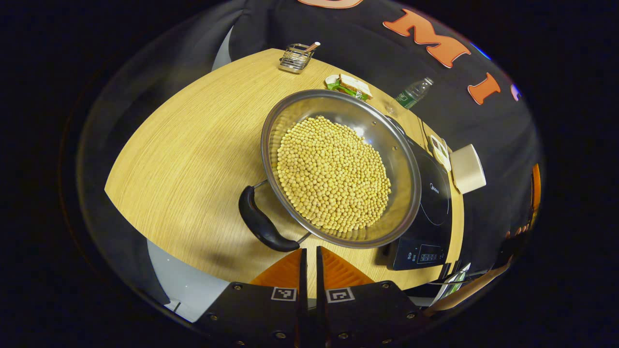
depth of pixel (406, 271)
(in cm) 20.8 cm
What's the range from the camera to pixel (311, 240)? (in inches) 7.3 in
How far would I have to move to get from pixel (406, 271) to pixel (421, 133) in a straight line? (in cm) 53.1 cm
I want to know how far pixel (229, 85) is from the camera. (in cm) 24.9 cm
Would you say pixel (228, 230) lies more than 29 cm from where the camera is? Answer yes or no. no
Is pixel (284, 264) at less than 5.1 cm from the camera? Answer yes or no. no
